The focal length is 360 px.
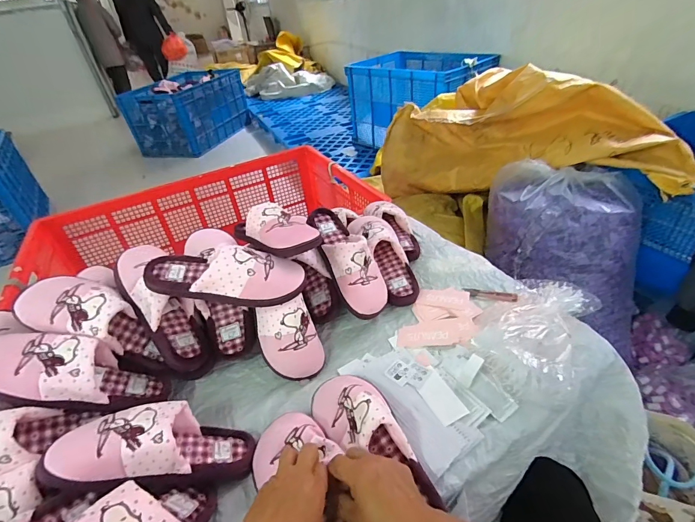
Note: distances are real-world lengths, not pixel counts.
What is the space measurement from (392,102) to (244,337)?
1830 mm

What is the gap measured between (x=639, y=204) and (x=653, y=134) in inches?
7.35

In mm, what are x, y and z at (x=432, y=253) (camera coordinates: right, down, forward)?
(196, -17, 828)

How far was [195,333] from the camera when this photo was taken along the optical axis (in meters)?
0.63

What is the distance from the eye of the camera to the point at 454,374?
56.4 centimetres

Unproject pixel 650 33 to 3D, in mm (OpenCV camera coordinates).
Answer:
(1122, -841, 1335)

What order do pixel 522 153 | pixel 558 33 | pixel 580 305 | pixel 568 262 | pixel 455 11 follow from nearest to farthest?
pixel 580 305 < pixel 568 262 < pixel 522 153 < pixel 558 33 < pixel 455 11

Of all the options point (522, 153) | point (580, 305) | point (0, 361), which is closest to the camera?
point (0, 361)

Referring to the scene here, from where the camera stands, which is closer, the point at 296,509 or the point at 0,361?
the point at 296,509

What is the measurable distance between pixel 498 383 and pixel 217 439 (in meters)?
0.42

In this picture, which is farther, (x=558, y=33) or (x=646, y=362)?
(x=558, y=33)

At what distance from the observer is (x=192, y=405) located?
588 mm

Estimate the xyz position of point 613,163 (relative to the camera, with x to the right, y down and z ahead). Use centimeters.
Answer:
(75.8, -27.7, 102.6)

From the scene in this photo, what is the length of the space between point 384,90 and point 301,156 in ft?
2.91

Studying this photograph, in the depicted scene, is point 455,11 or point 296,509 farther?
point 455,11

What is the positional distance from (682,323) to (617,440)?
53.4cm

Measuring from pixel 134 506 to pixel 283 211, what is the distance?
1.521 ft

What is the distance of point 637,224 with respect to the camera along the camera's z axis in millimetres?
1003

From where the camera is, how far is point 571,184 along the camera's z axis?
1.05m

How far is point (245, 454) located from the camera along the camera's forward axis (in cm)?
50.3

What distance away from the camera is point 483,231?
1323 mm

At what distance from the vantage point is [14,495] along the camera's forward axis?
40.4 cm

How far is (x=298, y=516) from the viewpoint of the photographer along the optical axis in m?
0.36
